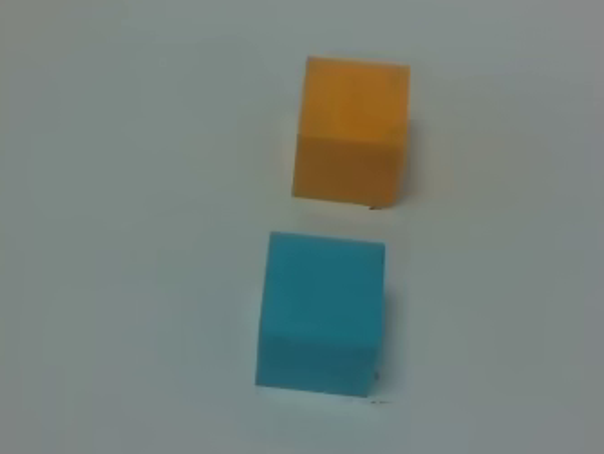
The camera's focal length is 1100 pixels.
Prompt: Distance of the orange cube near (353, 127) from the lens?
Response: 415 millimeters

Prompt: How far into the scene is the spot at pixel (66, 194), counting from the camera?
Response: 434 millimeters

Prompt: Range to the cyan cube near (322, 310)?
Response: 367 millimeters

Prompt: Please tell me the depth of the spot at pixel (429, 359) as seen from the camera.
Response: 402 millimeters

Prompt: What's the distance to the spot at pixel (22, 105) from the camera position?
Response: 461 millimeters

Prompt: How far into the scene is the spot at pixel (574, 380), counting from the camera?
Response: 403 millimeters

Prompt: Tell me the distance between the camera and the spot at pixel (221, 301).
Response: 409 millimeters

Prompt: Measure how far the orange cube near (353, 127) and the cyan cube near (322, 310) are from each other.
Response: 82 millimeters

